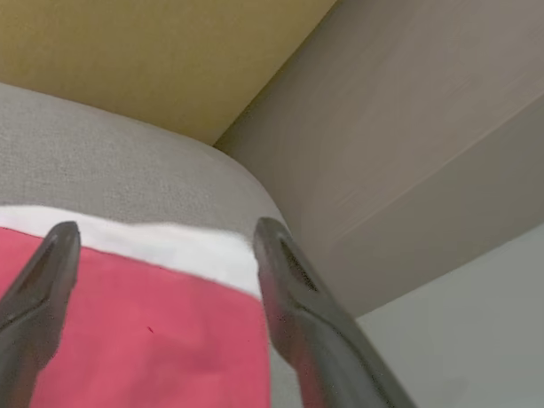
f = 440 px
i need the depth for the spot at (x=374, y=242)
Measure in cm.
Approximately 47.0 centimeters.
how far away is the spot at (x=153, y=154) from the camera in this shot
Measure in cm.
33.5 centimeters or so.
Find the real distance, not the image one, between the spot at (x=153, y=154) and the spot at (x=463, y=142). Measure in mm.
About 237 millimeters, straight-line.
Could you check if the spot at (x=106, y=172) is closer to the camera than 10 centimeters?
no
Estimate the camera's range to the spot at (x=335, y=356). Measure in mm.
About 76 millimeters.
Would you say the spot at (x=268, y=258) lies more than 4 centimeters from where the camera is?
yes
